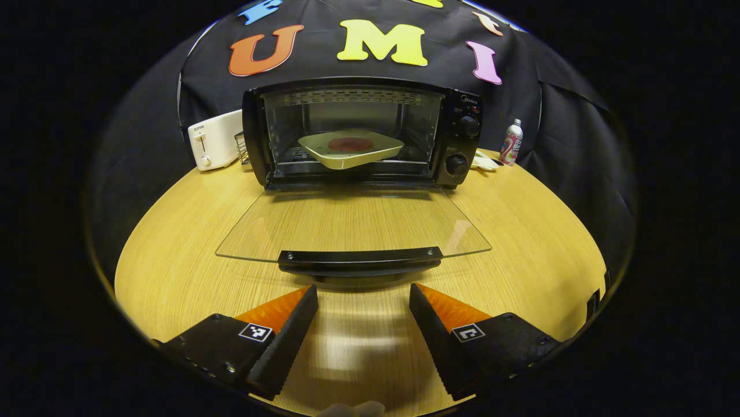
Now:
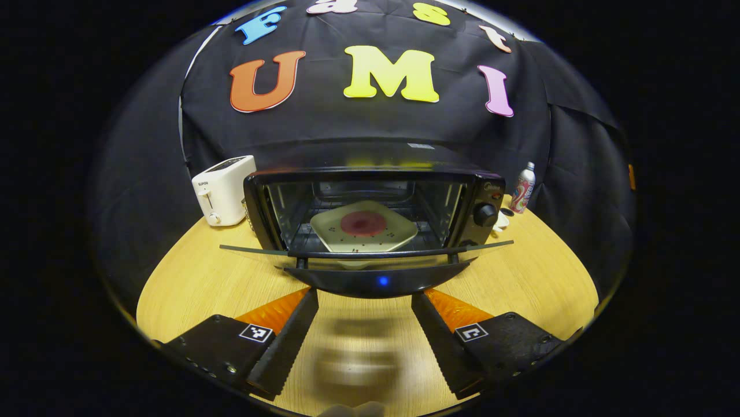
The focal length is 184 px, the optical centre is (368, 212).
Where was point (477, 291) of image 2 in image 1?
[472, 213]
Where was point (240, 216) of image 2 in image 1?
[231, 157]
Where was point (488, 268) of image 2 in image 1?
[480, 197]
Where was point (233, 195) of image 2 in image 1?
[226, 137]
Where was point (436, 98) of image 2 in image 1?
[424, 63]
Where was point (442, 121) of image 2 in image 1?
[430, 82]
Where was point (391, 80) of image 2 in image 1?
[382, 47]
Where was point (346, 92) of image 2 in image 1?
[339, 56]
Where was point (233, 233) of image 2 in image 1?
[223, 174]
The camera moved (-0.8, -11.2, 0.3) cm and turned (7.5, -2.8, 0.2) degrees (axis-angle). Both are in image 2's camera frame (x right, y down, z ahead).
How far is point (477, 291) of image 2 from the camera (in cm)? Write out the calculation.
In image 1: (472, 213)
Lens distortion: too large to triangulate
Depth by eye ≈ 23.4 cm
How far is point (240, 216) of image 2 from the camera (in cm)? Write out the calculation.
In image 1: (231, 157)
Lens distortion: too large to triangulate
Depth by eye ≈ 38.6 cm
